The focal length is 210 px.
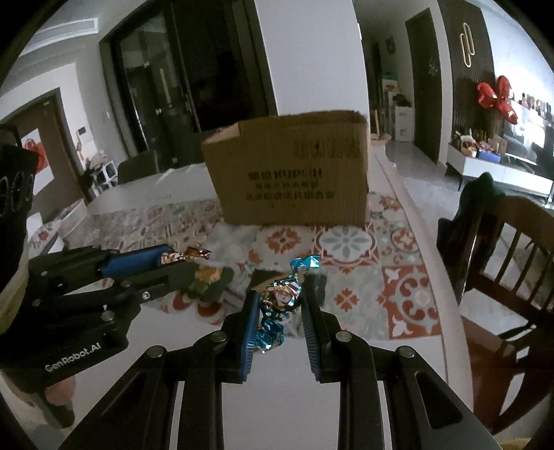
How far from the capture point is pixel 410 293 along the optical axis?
0.204 m

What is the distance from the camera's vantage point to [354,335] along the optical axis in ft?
0.246

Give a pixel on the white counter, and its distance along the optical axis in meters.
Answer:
(284, 408), 0.142 meters

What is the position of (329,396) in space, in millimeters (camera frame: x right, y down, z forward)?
(42, 137, 144)

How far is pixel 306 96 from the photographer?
1.115 metres

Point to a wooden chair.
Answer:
(501,293)

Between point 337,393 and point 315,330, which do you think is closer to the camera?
point 315,330

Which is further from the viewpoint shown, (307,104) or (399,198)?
(307,104)

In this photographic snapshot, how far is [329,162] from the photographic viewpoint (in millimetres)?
247

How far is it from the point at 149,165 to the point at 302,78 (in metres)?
1.006

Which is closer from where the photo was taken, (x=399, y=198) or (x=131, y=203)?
(x=399, y=198)

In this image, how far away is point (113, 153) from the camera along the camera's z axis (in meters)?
1.577

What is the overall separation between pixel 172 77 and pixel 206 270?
1.811 meters

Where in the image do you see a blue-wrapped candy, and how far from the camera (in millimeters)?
[281, 296], 112 millimeters

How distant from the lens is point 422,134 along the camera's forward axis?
2268 millimetres

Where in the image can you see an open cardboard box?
(291, 177)

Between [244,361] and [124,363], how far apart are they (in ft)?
0.809

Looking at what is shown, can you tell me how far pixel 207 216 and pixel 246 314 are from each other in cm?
35.2

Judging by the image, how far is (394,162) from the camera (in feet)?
7.095

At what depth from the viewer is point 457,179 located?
5.303 feet

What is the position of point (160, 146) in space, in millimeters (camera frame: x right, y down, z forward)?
(-1125, -864, 1648)
